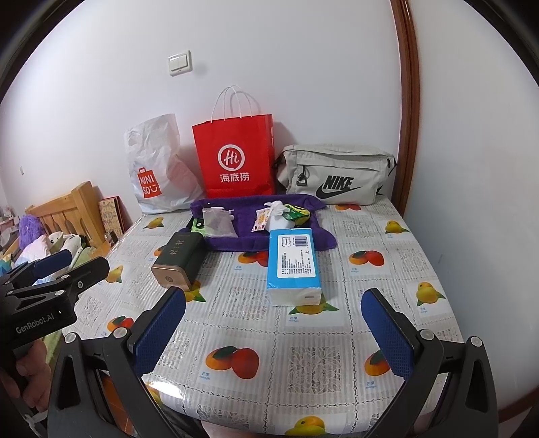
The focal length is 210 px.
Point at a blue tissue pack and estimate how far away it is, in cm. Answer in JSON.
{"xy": [292, 268], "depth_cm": 34.9}
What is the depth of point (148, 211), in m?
0.66
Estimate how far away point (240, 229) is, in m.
0.55
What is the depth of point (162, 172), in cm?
54.6
